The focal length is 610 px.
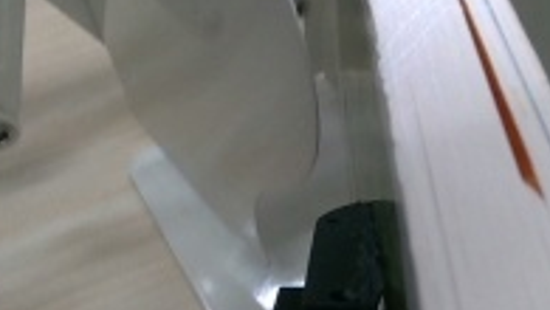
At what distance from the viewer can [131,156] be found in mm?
235

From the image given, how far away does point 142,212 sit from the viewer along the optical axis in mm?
220

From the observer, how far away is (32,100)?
10.06 inches

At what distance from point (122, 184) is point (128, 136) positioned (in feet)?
0.072

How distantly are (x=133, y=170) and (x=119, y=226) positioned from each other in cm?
2.3

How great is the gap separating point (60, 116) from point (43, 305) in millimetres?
79

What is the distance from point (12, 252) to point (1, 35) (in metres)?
0.074

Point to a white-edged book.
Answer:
(511, 286)

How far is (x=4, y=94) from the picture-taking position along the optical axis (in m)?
0.189

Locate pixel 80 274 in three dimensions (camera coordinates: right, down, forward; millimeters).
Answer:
(-62, 39, 206)

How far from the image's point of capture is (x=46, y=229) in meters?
0.218

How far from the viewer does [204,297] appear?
0.196m

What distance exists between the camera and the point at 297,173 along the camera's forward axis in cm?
11.1

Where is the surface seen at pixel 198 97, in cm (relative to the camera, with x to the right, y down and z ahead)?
(-1.7, -1.3, 14.8)

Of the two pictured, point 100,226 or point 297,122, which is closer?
point 297,122

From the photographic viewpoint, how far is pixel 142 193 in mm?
223
